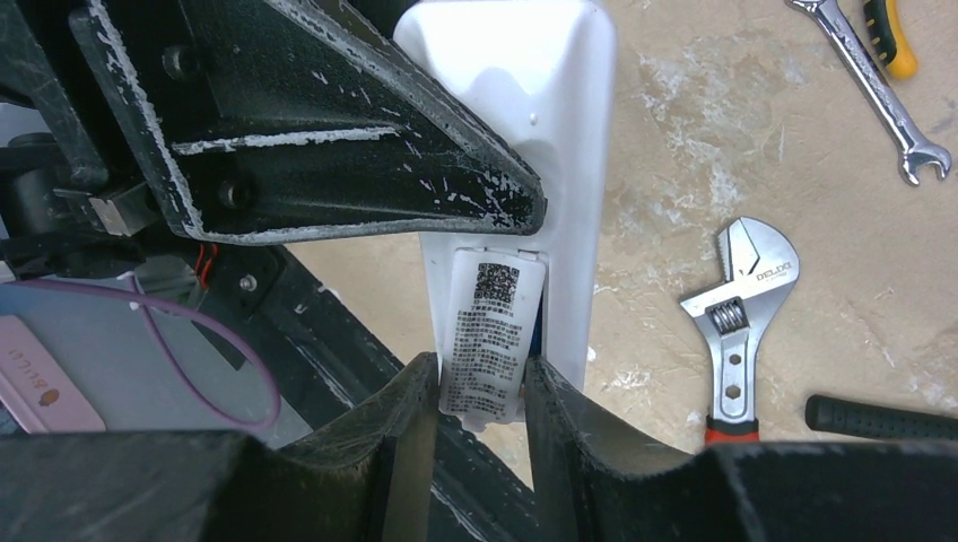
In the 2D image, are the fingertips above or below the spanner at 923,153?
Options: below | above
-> below
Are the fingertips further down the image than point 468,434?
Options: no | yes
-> no
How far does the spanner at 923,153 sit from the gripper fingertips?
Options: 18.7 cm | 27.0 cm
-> 27.0 cm
